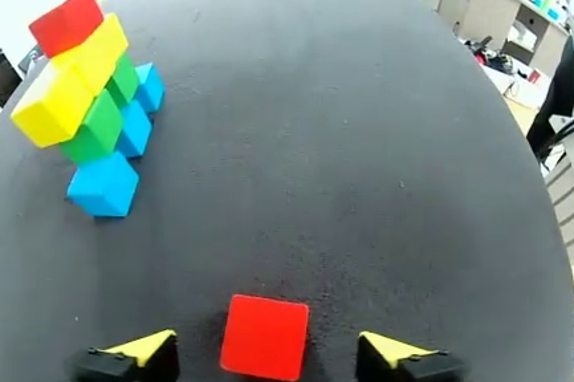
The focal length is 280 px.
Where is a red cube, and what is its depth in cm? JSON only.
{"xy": [267, 329], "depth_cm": 10.0}
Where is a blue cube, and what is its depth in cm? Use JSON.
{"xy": [104, 183], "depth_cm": 13.5}
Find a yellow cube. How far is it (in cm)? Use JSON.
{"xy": [51, 108], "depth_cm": 9.0}
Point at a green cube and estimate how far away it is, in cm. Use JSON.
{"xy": [96, 139], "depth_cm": 12.6}
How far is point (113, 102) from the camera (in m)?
0.137
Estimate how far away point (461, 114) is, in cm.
17.7
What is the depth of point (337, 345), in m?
0.123
